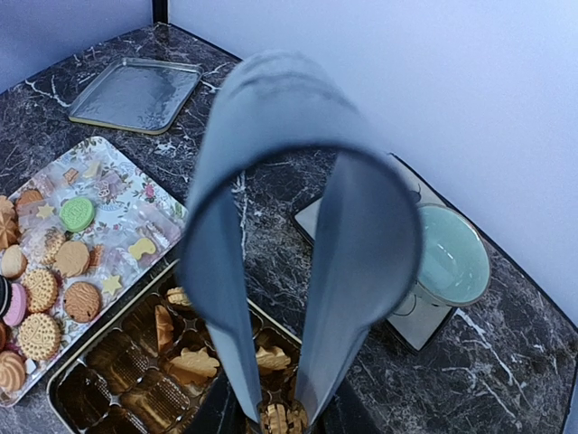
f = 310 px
camera distance difference the spot at pixel (134,169) vs the spot at pixel (77,240) - 55 millimetres.
the spot at pixel (66,37) distance from viewpoint - 486 millimetres.
the spot at pixel (450,206) or the spot at pixel (267,245) in front - The spot at pixel (267,245).
